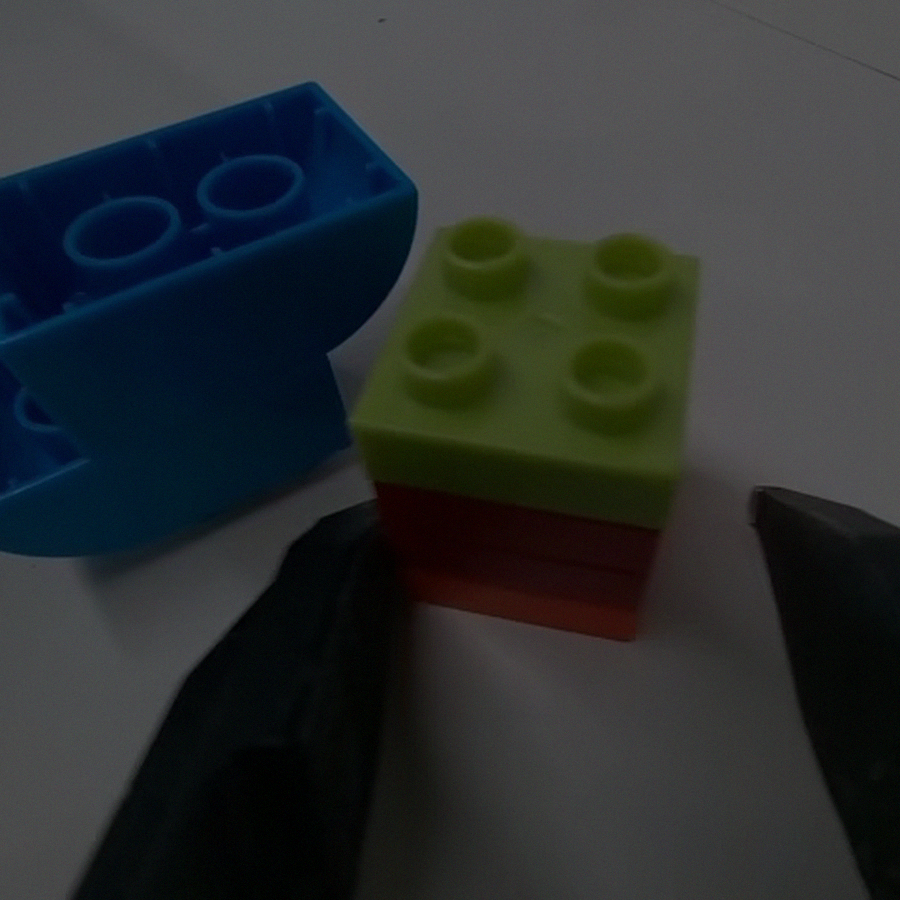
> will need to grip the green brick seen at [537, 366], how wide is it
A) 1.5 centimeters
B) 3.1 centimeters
B) 3.1 centimeters
